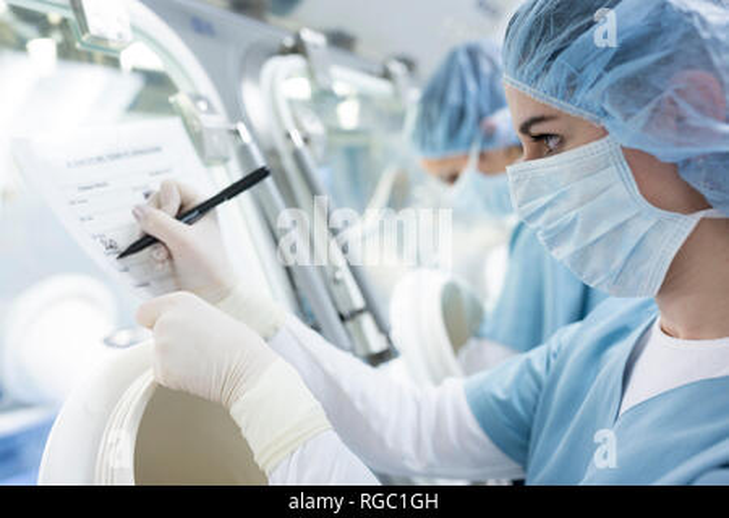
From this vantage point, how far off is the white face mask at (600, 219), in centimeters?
Maybe 67.3 centimeters.
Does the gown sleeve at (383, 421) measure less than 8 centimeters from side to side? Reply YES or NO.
NO.
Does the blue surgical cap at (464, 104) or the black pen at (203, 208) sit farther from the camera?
My answer is the blue surgical cap.
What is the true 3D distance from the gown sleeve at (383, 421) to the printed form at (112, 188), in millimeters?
Somewhere around 359 millimeters.
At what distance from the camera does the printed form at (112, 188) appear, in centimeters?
About 67.9 centimeters from the camera.
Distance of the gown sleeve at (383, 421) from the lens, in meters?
Close to 0.802 meters.
